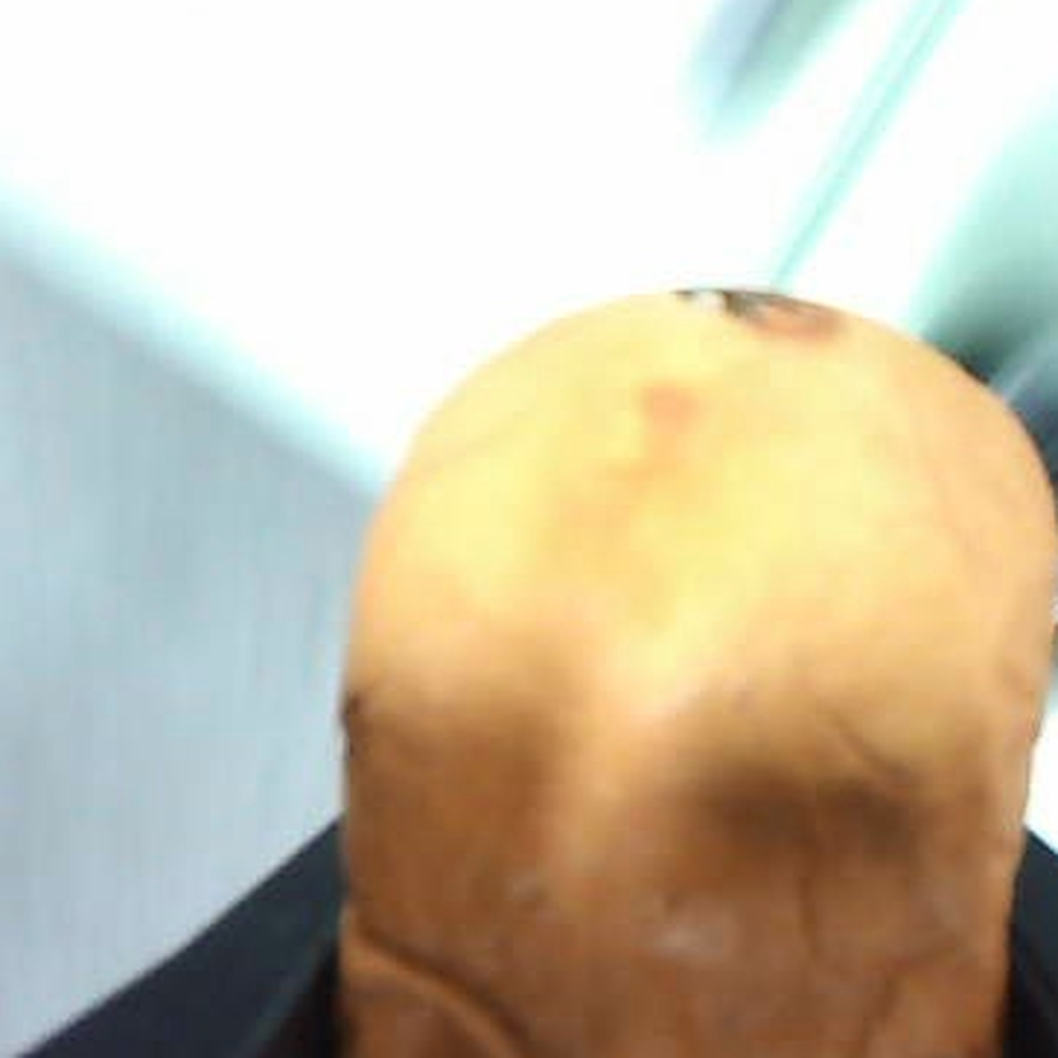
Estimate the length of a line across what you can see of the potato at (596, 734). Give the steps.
True span: about 4.1 cm
Endpoints: (347, 731), (1032, 741)
Span in the image = sqrt((1032 - 347)^2 + (741 - 731)^2) = 685 px
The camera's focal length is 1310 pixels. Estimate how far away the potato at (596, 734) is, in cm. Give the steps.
Depth = focal length * true span / span in the image = 1310 * 4.1 / 685 = 7.8 cm
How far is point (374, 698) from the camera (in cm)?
7.8
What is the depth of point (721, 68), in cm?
16.4
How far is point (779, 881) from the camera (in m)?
0.071
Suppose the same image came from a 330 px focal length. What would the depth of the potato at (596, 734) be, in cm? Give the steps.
Depth = focal length * true span / span in the image = 330 * 4.1 / 685 = 2.0 cm
